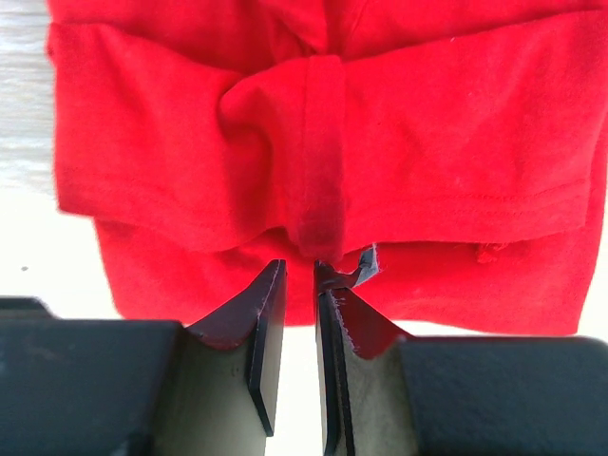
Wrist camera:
### Estimate the camera's range to the red cloth at 321,161. No need to be exact. Tell me briefly.
The depth is 117 millimeters.

### Estimate the camera's range to the point at 562,180. No need to be exact. Tell me briefly.
The depth is 135 millimeters.

### Estimate the camera's range to the point at 26,270. No need to be exact. Tell me briefly.
The depth is 229 millimeters.

### Estimate the camera's range to the point at 538,36. No need to be exact. Tell me briefly.
The depth is 124 millimeters.

### Estimate the camera's range to the point at 452,156. No need to be exact. Tell me briefly.
The depth is 134 millimeters.

### Estimate the camera's range to the point at 147,384. No need to be exact. Tell me briefly.
The depth is 33 millimeters.

### What's the z-distance of the point at 383,41 from the camera? No need to be exact. Tell me briefly.
Roughly 138 millimeters.

